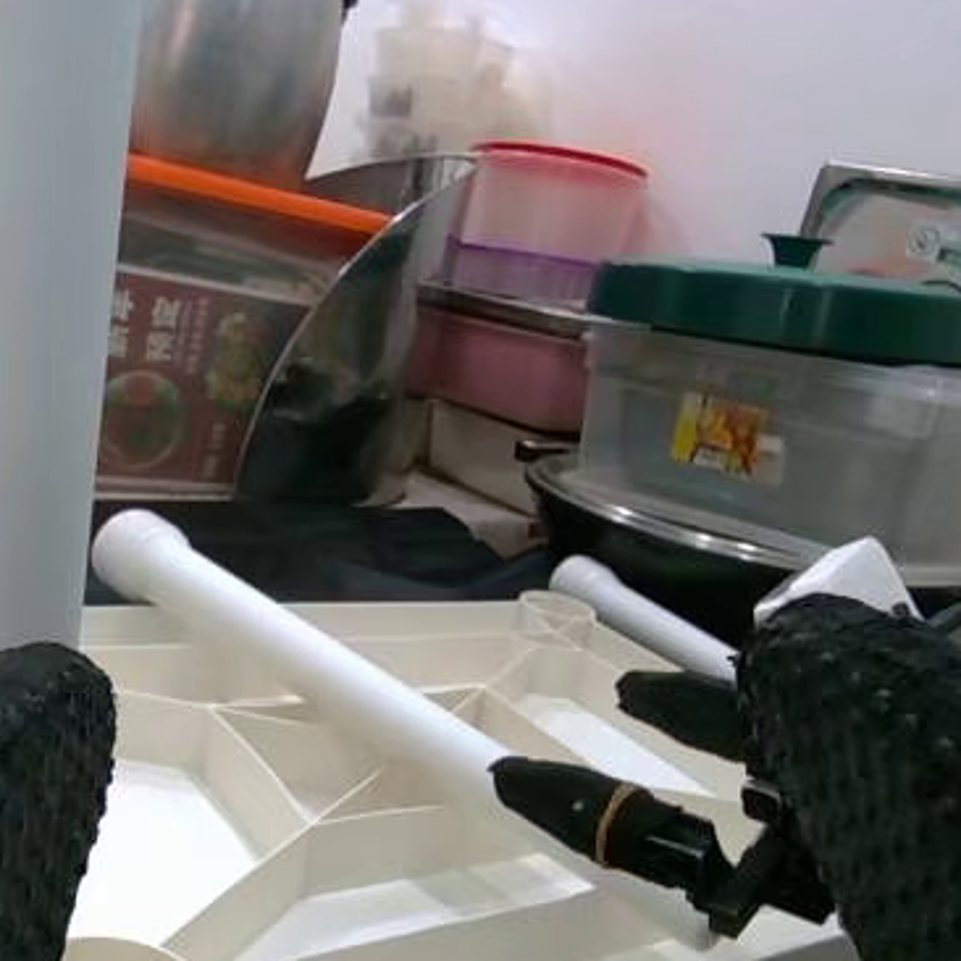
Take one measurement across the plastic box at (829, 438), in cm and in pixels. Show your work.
True size ≈ 13.6 cm
Edges: (813, 539), (843, 360)
Size in pixels = √((843 - 813)² + (539 - 360)²) = 181 px
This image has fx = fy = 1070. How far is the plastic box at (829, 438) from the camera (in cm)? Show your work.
Depth = focal length · true size / size in pixels = 1070 · 13.6 / 181 = 80.4 cm
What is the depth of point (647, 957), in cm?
40.7
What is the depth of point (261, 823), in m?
0.438
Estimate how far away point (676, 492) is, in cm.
89.1
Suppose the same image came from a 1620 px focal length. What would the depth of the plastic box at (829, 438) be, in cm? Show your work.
Depth = focal length · true size / size in pixels = 1620 · 13.6 / 181 = 121.7 cm
